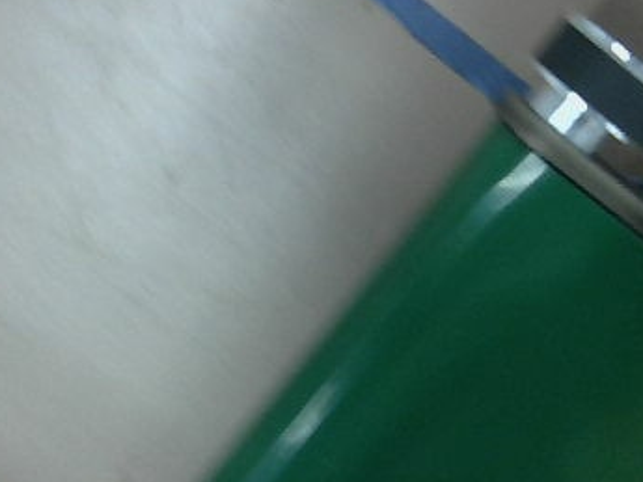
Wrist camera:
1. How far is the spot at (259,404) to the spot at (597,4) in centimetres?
16.2
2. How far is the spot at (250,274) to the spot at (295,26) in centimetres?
7.9
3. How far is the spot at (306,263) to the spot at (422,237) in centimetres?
6.9
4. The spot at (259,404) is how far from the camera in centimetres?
28.9
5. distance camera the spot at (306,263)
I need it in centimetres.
26.9
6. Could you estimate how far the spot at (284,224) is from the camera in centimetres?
26.7
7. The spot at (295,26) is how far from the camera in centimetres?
24.8
